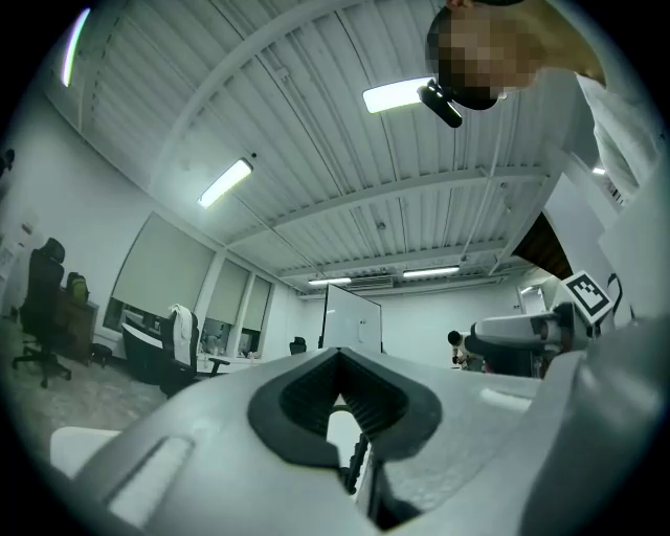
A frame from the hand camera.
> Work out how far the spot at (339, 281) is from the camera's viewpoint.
3.71m
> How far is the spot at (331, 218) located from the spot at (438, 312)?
3.32m
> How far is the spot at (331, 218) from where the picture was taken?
2.33m
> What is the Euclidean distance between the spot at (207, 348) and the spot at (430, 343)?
4.73m
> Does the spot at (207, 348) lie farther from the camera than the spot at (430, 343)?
no
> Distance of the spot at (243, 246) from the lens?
3.09m
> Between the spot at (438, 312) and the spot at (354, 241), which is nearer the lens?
the spot at (354, 241)
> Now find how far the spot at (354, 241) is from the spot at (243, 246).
2.33m
